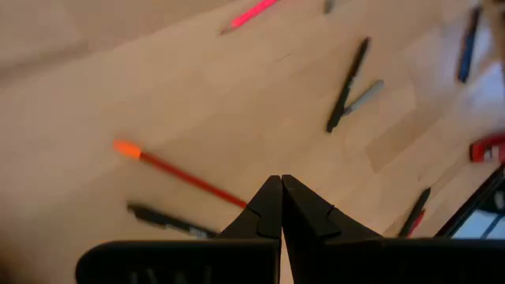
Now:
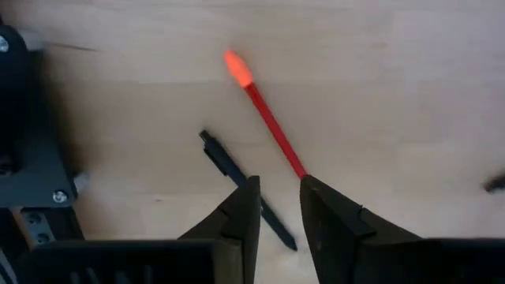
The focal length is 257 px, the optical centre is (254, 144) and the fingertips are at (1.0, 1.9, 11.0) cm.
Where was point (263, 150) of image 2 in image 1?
[180, 192]
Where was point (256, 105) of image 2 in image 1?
[159, 166]
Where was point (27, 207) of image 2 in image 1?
out of view
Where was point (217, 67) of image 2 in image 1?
[113, 154]
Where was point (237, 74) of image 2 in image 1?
[128, 152]
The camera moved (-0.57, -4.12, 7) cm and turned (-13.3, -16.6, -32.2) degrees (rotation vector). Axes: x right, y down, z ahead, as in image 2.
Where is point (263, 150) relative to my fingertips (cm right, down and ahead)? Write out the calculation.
Same point in image 1: (180, 192)
Lens distortion: small
With the camera's turn undone = (180, 192) rotated by (13.3, 16.6, 32.2) degrees = (256, 109)
Shift in y = 109 - 150 = -41 px
Pixels from centre = 109 - 144 = -35 px
Depth = (focal length * move down - pixels from centre * move ahead) / shift = (257 * (-4.12) - (-35) * 7) / (-41) = (-1058.84 - (-245)) / (-41) = -813.84 / (-41) = 19.8 cm
Right of the camera = (x - centre x) * depth / focal length = (263 - 254) * 19.8 / 257 = 0.7 cm
Down from the camera = (y - centre y) * depth / focal length = (150 - 144) * 19.8 / 257 = 0.5 cm
From the fingertips = (right, down, depth) - fingertips = (0.7, 0.5, 19.8) - (1.0, 1.9, 11.0) = (-0.3, -1.4, 8.8) cm
Would closing now pinch that exact spot? no
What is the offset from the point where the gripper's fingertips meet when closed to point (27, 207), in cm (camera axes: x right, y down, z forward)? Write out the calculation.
Same point in image 1: out of view, so can't triangulate
Depth ≈ 18.8 cm
Right of the camera ≈ -16.9 cm
Down from the camera ≈ 4.6 cm
From the fingertips = (right, down, depth) - fingertips = (-16.9, 4.6, 18.8) - (1.0, 1.9, 11.0) = (-17.9, 2.7, 7.8) cm
Would closing now pinch that exact spot? no
